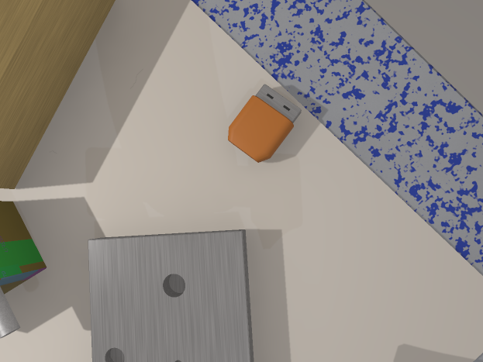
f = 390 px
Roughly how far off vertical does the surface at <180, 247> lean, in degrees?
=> 90
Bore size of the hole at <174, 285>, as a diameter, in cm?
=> 1.3
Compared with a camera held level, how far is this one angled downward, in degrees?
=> 82
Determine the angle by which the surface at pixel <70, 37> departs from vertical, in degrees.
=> 0
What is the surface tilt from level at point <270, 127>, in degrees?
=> 0
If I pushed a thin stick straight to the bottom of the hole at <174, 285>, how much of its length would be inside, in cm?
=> 1.1
